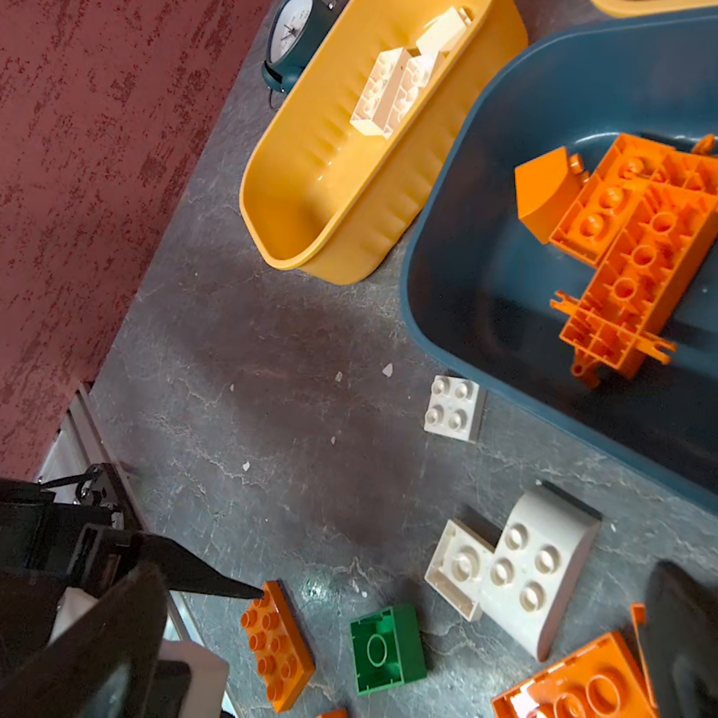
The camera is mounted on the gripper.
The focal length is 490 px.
The yellow tray at pixel (x=305, y=213) vs. the green brick at pixel (x=387, y=645): which is farther from the gripper fingertips?
=> yellow tray
depth check: moving the white block at pixel (x=547, y=536) to the yellow tray at pixel (x=305, y=213), does it go closer to the camera or farther from it?
=> farther
in this photo, which way does the green brick at pixel (x=387, y=645) have to slide to end up at the white block at pixel (x=547, y=536): right or left?
=> right
The green brick at pixel (x=387, y=645) stays where it is. Does the white block at pixel (x=547, y=536) need to move up or down in the image to get there?
=> down
